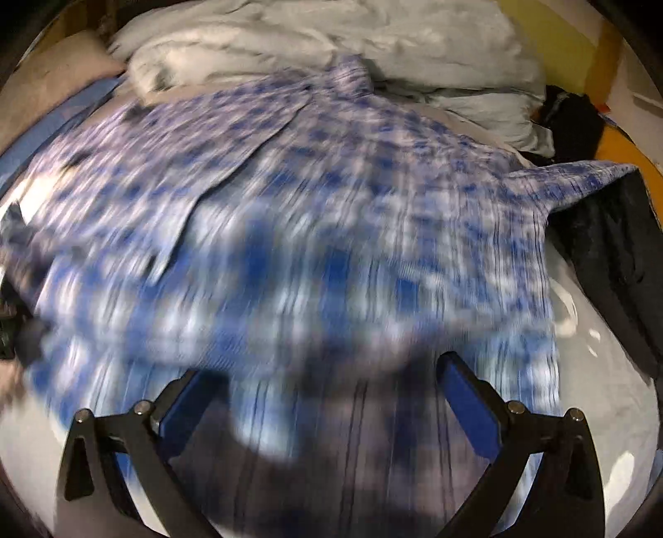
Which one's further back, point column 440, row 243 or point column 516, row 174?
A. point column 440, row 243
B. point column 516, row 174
B
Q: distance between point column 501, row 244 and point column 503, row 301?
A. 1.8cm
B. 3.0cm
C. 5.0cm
C
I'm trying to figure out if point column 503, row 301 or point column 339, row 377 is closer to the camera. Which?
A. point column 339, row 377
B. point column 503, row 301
A
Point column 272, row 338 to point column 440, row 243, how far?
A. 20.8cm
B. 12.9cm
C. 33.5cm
B
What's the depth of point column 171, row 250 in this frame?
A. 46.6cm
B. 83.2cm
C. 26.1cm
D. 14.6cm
D
